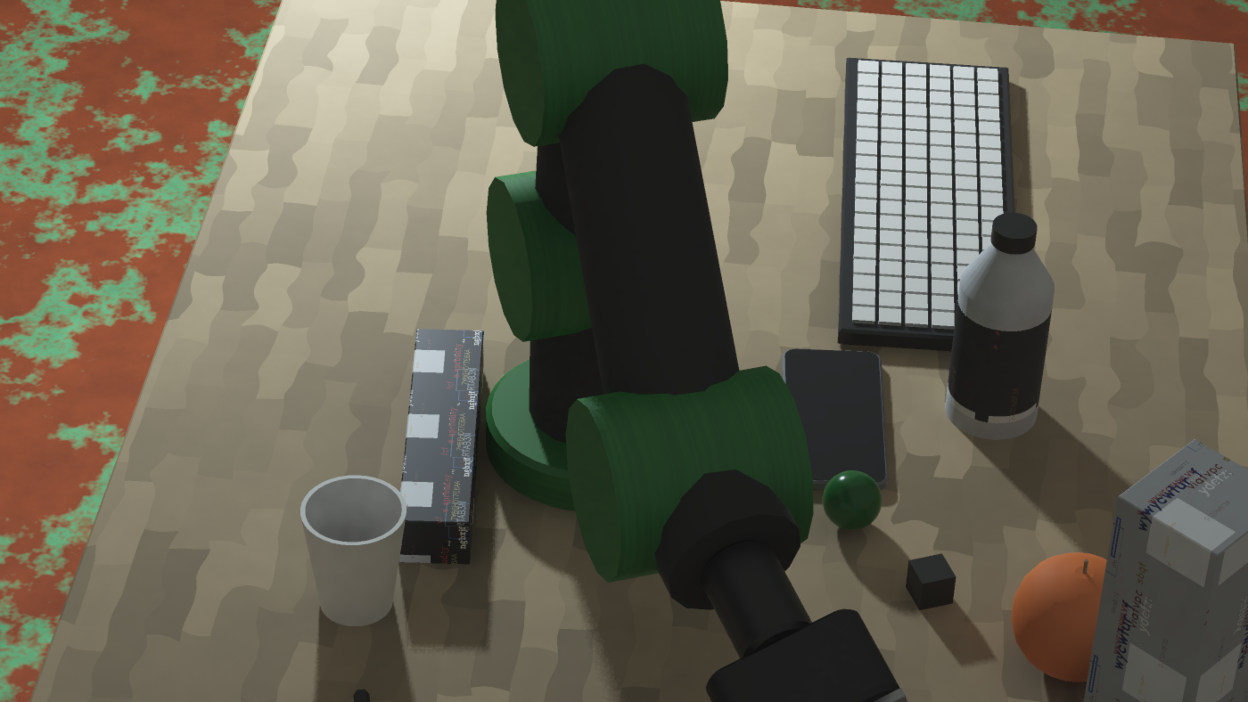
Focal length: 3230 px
how far apart the box at pixel 442,446 and the phone at pixel 840,411
Measure in meters. Roughly is fine. 0.3 meters.
Checking: how far is the cup at pixel 354,546 from my camera right now in meters? Roughly is fine. 2.0 meters.
Between the cup at pixel 354,546 and the bottle at pixel 1000,334, what's the distance in meters? Roughly is fine. 0.5 meters.
What is the distance between the camera and the surface at 731,79 in meters? Roughly is fine. 2.6 meters.
For this image, is the camera closer to the phone at pixel 840,411 or not, when compared with the surface at 1148,540? Nope.
Report the depth value at the surface at 204,304. Measure in meters. Roughly is fine. 2.3 meters.
I want to know how far the box at pixel 442,446 is from the camera. Measure in meters. Roughly is fine. 2.2 meters.
How far would I have to move to get from the surface at 880,301 to the surface at 1148,540 in a straight line in meters? Roughly is fine. 0.5 meters.
